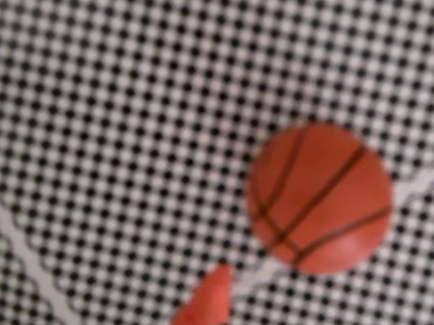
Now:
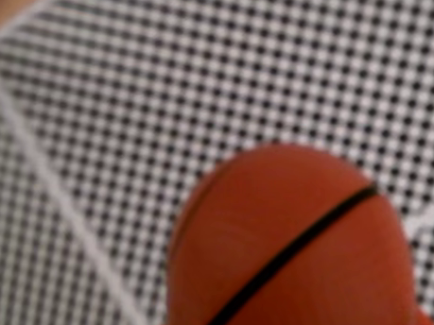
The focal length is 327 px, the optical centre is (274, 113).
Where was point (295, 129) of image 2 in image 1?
[236, 120]
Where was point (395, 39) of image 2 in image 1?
[341, 26]
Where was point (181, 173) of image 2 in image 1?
[113, 166]
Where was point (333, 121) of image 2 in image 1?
[276, 111]
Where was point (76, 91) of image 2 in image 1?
[0, 77]
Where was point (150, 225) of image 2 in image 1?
[81, 222]
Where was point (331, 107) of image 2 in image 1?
[274, 96]
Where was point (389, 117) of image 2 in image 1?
[333, 108]
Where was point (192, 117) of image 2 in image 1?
[126, 106]
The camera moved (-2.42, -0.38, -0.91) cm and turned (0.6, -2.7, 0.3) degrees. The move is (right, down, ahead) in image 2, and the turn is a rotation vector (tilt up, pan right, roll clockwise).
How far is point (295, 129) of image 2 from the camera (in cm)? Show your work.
In image 1: (236, 120)
Lens distortion: small
Corrected for the turn = (236, 120) rotated by (-0.6, 2.7, -0.3) degrees = (252, 124)
Shift in x = 252 - 295 = -43 px
Pixels from centre = 252 - 274 = -22 px
Depth = (focal length × move right - pixels from centre × move ahead) / shift = (327 × (-2.42) - (-22) × (-0.91)) / (-43) = (-791.34 - 20.02) / (-43) = -811.36 / (-43) = 18.9 cm
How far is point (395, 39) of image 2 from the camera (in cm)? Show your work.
In image 1: (341, 26)
Lens distortion: small
Corrected for the turn = (341, 26) rotated by (-0.6, 2.7, -0.3) degrees = (357, 28)
Shift in x = 357 - 395 = -38 px
Pixels from centre = 357 - 274 = 83 px
Depth = (focal length × move right - pixels from centre × move ahead) / shift = (327 × (-2.42) - 83 × (-0.91)) / (-38) = (-791.34 - (-75.53)) / (-38) = -715.81 / (-38) = 18.8 cm
